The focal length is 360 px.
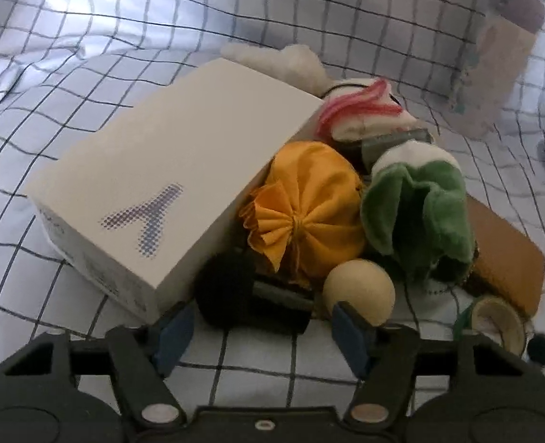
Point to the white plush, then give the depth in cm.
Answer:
[277,62], 27.4 cm

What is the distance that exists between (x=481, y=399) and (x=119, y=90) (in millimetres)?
333

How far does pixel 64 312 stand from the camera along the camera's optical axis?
0.16m

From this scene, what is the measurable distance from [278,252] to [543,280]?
22.0 centimetres

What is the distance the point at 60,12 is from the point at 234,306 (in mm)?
387

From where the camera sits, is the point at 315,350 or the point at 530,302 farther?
the point at 530,302

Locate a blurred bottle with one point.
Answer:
[497, 72]

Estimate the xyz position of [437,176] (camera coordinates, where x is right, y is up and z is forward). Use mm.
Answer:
(86, 23, 169)

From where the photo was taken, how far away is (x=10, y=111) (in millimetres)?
235

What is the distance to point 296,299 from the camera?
160 mm

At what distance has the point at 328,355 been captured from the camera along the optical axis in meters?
0.17

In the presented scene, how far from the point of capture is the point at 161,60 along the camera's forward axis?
1.068 feet

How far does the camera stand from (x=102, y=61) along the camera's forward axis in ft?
1.01

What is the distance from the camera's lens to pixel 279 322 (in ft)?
0.54

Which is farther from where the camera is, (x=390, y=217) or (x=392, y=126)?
(x=392, y=126)

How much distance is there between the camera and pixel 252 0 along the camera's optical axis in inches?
12.94

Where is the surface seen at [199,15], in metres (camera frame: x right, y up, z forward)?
(-0.079, 0.225, 0.336)

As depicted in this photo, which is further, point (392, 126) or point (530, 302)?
point (392, 126)

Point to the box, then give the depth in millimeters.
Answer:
(167, 182), 163 millimeters

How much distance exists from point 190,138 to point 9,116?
0.622 feet
